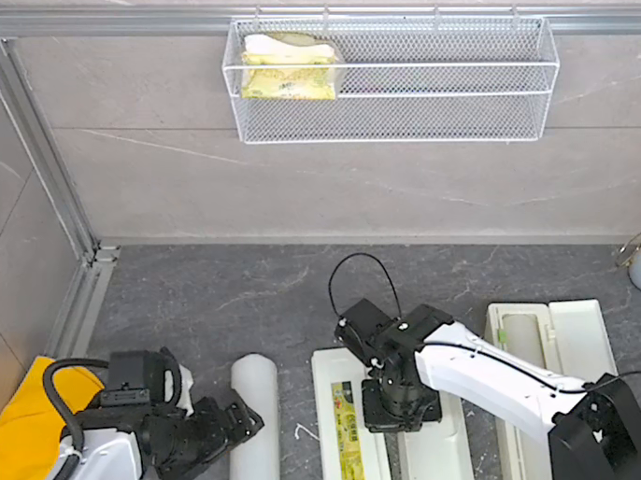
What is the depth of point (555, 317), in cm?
102.9
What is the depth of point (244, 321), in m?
1.118
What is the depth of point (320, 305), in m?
1.136
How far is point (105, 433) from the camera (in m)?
0.615
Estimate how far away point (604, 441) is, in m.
0.645
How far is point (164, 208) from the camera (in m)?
1.210
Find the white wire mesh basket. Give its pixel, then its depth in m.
(326, 78), 0.884 m
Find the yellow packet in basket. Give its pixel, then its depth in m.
(275, 65), 0.885 m
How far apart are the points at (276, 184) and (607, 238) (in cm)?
60.0
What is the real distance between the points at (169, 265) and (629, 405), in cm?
85.4
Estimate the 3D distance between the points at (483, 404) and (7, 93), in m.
0.827
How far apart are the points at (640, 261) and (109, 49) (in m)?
0.901
